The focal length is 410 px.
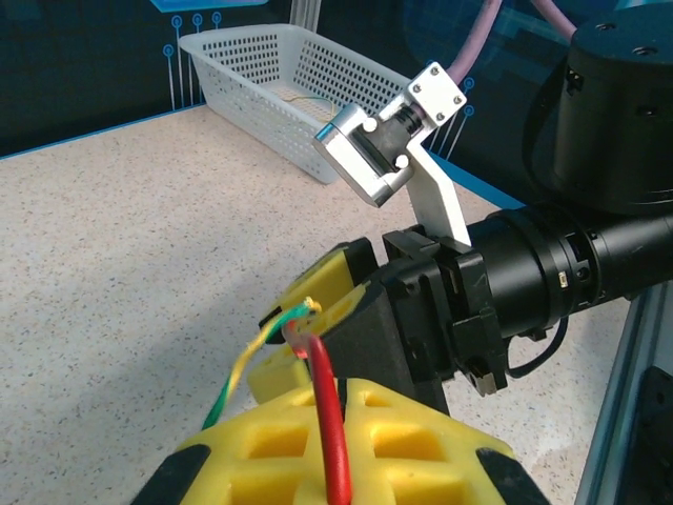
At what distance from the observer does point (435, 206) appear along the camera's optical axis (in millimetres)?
180

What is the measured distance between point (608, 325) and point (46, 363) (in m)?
0.601

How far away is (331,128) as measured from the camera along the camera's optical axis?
0.162 m

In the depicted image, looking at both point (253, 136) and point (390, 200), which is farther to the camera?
point (253, 136)

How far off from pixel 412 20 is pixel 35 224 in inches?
24.26

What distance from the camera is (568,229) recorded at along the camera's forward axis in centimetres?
17.9

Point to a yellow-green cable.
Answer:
[241,363]

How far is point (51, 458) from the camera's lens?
289mm

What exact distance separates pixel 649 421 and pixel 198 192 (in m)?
0.560

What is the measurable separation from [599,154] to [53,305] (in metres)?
0.431

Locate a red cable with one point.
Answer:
[324, 391]

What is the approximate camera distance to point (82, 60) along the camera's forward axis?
534mm

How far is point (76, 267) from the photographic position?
40.7cm

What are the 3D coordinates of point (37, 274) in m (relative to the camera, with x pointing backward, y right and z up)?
(-0.393, -0.290, -0.021)

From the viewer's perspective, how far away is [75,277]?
15.74 inches

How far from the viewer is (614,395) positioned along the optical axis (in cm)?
42.9

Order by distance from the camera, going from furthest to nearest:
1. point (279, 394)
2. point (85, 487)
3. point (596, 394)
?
point (596, 394), point (85, 487), point (279, 394)

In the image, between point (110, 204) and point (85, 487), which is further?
point (110, 204)

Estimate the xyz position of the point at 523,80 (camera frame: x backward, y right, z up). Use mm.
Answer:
(-608, 280, 257)
